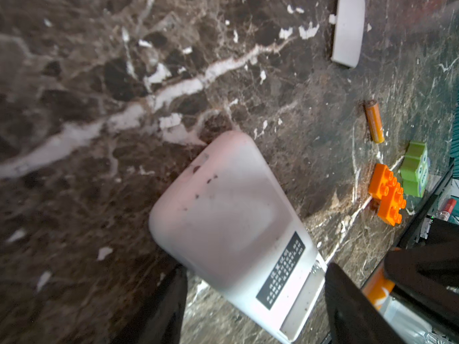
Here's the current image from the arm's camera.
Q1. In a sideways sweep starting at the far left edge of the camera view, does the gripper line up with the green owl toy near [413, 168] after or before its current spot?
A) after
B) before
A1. A) after

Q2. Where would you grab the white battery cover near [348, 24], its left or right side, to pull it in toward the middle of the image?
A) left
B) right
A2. A) left

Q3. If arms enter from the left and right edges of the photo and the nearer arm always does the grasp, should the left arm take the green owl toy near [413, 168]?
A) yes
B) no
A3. B) no

